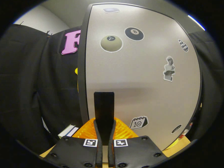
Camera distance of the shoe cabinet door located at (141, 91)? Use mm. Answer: 147 mm
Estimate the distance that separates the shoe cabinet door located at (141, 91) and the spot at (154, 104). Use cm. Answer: 4.6 cm
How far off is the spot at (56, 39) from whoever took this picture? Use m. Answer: 0.617 m
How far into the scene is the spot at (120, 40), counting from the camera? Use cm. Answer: 14.1 cm
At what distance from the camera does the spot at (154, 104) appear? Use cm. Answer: 15.0 cm
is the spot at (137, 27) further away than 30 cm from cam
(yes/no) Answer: no
